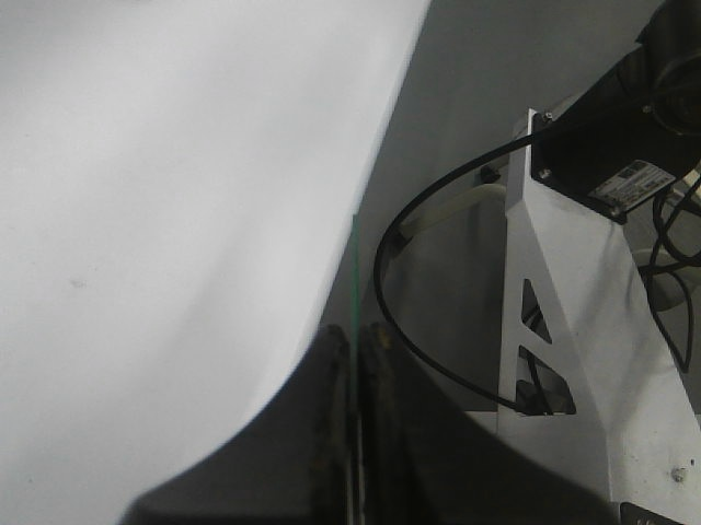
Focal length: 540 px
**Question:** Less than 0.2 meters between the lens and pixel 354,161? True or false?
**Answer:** False.

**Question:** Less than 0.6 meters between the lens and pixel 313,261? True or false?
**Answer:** True.

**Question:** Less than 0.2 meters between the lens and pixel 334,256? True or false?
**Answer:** False.

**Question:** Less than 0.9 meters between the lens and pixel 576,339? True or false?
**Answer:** True.

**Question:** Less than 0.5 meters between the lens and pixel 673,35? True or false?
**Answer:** True.

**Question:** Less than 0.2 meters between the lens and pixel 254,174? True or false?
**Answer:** False.

